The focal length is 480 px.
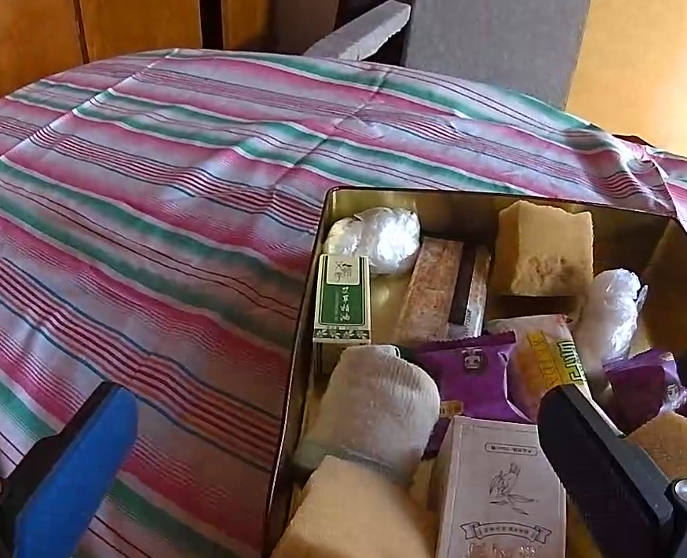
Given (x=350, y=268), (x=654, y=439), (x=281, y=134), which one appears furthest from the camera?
(x=281, y=134)

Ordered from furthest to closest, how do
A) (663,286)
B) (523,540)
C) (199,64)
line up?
(199,64)
(663,286)
(523,540)

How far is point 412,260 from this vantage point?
32.7 cm

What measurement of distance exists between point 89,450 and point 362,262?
0.23 meters

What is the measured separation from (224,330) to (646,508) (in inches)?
10.42

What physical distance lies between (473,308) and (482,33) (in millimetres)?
837

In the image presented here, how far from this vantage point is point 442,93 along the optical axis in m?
0.51

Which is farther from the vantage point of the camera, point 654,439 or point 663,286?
point 663,286

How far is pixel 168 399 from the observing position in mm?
256

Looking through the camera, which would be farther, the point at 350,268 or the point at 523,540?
the point at 350,268

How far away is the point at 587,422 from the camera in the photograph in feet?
0.29

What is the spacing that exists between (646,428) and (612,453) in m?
0.15

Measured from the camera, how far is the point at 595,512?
0.08 meters

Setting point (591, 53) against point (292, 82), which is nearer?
point (292, 82)

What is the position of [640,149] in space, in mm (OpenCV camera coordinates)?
(399, -166, 541)

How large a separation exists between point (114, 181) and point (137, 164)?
33 millimetres

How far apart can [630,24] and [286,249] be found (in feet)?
2.92

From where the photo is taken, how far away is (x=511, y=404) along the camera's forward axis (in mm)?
228

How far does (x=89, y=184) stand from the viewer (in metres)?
0.40

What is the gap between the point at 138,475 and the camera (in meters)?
0.22

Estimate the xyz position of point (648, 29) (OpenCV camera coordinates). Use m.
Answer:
(0.629, -0.494, 0.740)

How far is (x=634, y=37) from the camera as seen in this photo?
765 millimetres

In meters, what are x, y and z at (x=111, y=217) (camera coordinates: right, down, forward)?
(-0.194, -0.050, 0.369)
